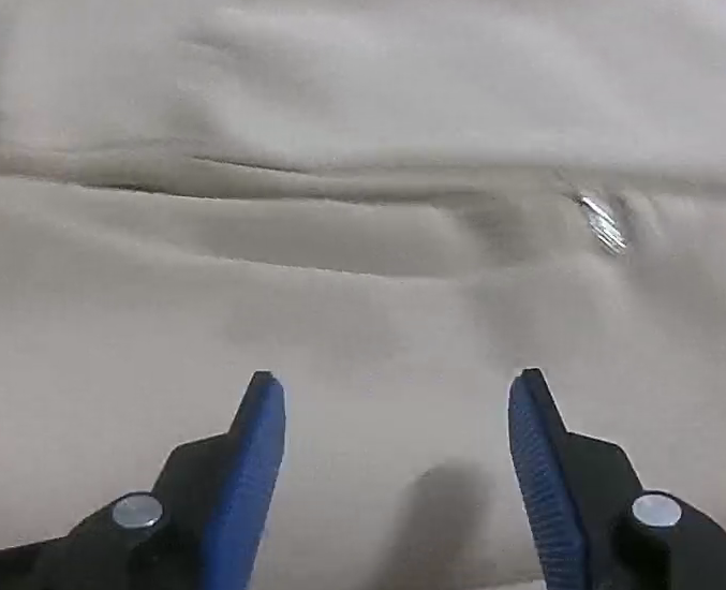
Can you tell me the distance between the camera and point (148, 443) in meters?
0.135

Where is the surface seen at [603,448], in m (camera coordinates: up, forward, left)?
(-0.024, 0.092, -0.035)

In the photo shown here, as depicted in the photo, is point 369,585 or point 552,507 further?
point 369,585

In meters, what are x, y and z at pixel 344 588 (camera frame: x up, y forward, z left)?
(-0.060, 0.125, 0.004)

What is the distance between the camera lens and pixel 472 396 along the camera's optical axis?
0.513 ft

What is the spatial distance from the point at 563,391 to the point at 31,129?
16.1cm

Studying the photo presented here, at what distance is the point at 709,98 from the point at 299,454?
0.771ft

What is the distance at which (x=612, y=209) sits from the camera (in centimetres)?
18.7

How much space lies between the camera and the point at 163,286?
157 mm

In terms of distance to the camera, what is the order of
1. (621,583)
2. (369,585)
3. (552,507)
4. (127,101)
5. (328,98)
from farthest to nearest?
(328,98) → (127,101) → (369,585) → (552,507) → (621,583)

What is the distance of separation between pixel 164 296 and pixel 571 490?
108 millimetres

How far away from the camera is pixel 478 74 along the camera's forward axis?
239 millimetres

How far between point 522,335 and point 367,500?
0.199 feet

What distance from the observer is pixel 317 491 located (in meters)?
0.137

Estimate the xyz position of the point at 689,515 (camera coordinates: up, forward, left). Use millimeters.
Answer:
(-29, 74, -41)

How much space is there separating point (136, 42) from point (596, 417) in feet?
0.583

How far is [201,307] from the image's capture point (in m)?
0.157

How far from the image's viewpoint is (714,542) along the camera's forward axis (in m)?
0.069

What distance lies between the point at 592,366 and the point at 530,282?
29 millimetres

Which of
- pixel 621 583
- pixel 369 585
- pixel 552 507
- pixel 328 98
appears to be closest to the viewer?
pixel 621 583

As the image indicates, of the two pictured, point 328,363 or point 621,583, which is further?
point 328,363

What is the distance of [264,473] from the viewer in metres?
0.103
